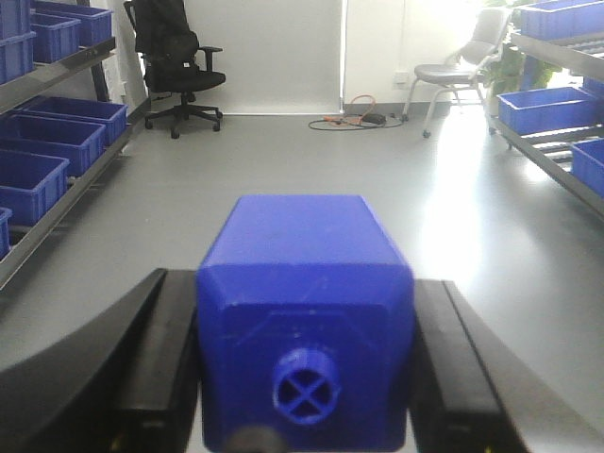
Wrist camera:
Find the distance between the spot at (96, 104) and the similar blue block at (307, 241).
~2.88 meters.
What's the depth of the similar blue block at (307, 241) in this frame?
~0.10 meters.
Of the spot at (295, 32) and the spot at (95, 133), which lies nearer to the camera?
The spot at (95, 133).
If I'm looking through this camera, how far away is the spot at (223, 142)?
~3.25 meters.
I'd like the distance from the camera to the spot at (115, 327).
~0.09 meters.
does the spot at (14, 348) sit closer to the lens than the spot at (96, 104) does
(yes/no)
Yes.
